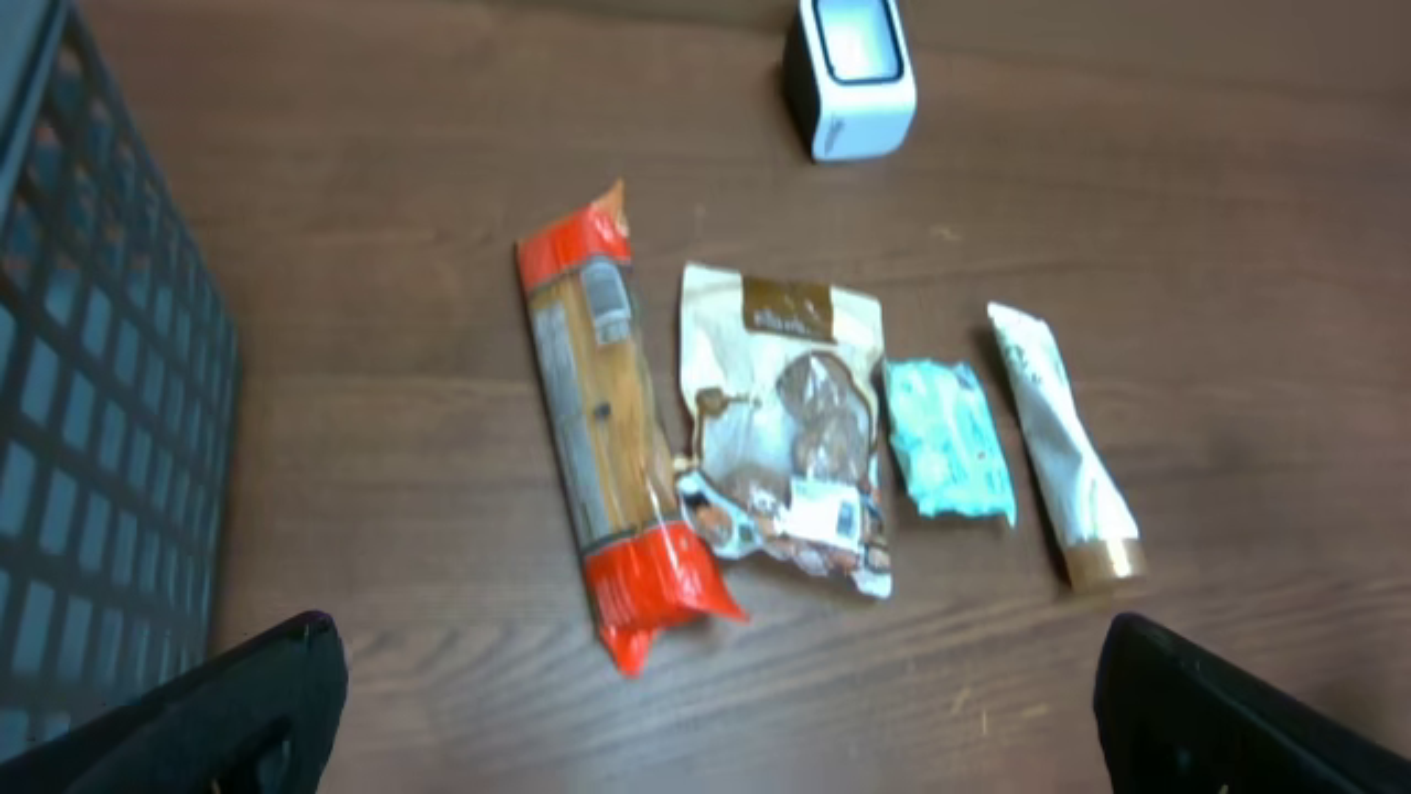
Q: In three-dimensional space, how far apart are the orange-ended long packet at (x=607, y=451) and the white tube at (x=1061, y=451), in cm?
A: Best guess: 31.2 centimeters.
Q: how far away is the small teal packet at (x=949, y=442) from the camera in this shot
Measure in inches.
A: Depth: 19.3 inches.
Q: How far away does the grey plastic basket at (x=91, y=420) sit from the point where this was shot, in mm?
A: Somewhere near 247 millimeters.
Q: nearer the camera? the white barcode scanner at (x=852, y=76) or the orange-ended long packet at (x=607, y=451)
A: The orange-ended long packet is in front.
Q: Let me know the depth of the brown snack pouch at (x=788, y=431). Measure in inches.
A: The camera is 18.8 inches from the brown snack pouch at (x=788, y=431).
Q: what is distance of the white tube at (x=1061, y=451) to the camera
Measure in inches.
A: It's 19.4 inches away.
